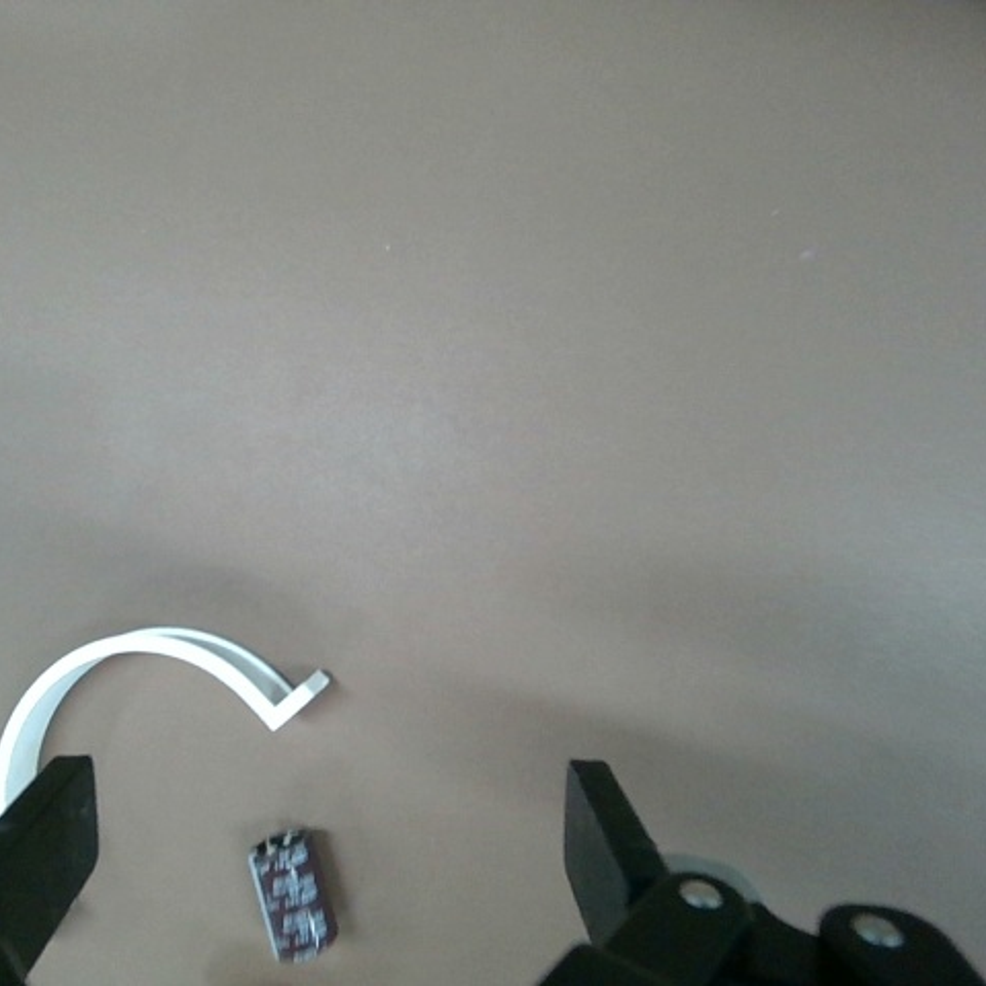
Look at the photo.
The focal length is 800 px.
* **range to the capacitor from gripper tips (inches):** 8
